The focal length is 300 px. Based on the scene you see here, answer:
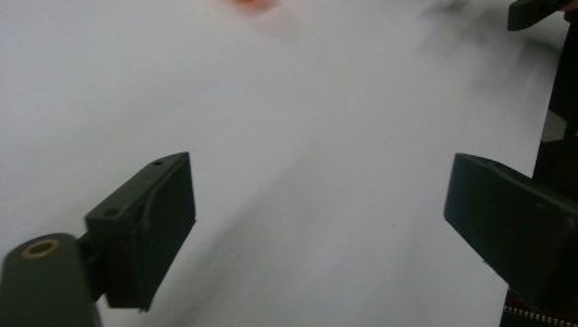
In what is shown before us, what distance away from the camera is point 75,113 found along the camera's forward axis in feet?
0.485

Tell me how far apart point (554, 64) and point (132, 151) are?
37.7cm

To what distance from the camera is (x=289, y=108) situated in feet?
0.599

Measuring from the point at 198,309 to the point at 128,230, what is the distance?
7.6 cm

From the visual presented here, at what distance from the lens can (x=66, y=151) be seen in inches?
5.43

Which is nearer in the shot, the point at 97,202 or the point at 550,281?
the point at 550,281

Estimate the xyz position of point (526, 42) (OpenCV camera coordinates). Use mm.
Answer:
(242, -122, 296)

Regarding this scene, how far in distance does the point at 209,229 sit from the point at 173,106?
0.073m

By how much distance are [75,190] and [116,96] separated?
55 mm

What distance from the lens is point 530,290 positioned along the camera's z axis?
70 millimetres

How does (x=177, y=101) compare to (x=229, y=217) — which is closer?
(x=229, y=217)

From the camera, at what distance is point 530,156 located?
0.214 meters

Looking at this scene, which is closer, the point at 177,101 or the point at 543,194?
the point at 543,194

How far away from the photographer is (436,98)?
0.221 m

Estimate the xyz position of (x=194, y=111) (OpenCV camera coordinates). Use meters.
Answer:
(-0.052, -0.029, 0.165)

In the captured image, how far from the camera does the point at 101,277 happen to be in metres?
0.061

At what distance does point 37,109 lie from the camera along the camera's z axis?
0.144 metres

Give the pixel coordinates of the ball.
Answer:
(248, 3)
